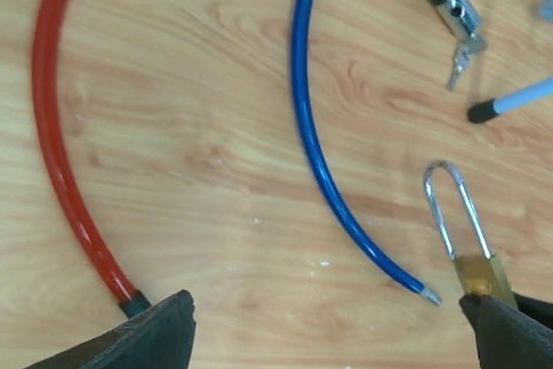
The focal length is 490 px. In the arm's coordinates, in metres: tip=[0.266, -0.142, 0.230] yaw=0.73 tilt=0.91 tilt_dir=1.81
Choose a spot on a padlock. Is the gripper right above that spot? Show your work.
Padlock: pixel (482, 279)
Spot straight below the gripper: (165, 239)
Gap right in the picture ≈ 0.209 m
Gap up in the picture ≈ -0.030 m
Picture right, in the arm's axes = (cos(yaw), sin(yaw)) = (cos(0.73), sin(0.73)) = (0.745, 0.667)
Picture up, in the arm's axes = (-sin(yaw), cos(yaw)) = (-0.667, 0.745)
Move = gap right × picture right + gap up × picture up = 0.209 × (0.745, 0.667) + (-0.030) × (-0.667, 0.745) = (0.176, 0.117) m
New position = tip + move = (0.266, -0.142) + (0.176, 0.117) = (0.442, -0.025) m
Distance to move = √(0.176² + 0.117²) = 0.211 m
Lined up (within 0.02 m)? 0.211 ≥ 0.02, so no
